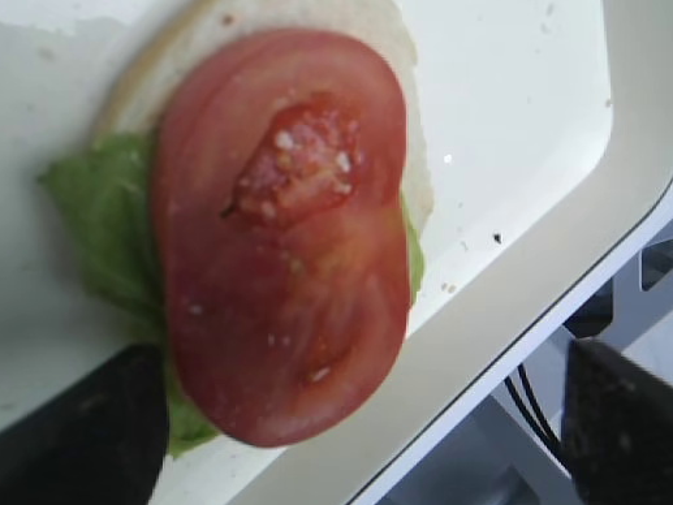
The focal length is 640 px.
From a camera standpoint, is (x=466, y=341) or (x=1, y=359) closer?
(x=1, y=359)

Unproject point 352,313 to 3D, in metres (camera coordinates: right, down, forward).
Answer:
(0.004, 0.014, 0.144)

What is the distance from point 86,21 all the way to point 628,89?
0.18 meters

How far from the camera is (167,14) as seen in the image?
0.423ft

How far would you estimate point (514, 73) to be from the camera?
192 millimetres

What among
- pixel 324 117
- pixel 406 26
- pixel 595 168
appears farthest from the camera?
pixel 595 168

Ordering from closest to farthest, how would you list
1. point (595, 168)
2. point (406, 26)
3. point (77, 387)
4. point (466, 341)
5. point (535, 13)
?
point (77, 387) → point (406, 26) → point (535, 13) → point (466, 341) → point (595, 168)

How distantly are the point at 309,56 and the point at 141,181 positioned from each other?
40 millimetres

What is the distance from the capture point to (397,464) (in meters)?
0.21

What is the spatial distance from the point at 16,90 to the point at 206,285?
0.163ft

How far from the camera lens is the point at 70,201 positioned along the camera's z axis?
4.70 inches

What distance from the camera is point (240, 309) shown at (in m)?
0.13

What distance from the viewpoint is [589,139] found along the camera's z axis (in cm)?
22.9

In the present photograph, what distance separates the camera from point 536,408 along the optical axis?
1.313 feet

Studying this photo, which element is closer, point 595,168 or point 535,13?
point 535,13

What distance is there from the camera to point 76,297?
0.14 meters

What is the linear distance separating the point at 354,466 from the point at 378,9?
13.6 cm

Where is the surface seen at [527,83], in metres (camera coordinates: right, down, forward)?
(0.060, -0.053, 0.197)

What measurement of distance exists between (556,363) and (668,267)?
12.2 cm

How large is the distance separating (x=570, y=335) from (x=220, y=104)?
1.426ft

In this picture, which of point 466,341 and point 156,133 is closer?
point 156,133

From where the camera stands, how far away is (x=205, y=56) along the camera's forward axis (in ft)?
0.40

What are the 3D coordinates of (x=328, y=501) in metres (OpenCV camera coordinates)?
(-0.002, 0.076, 0.198)
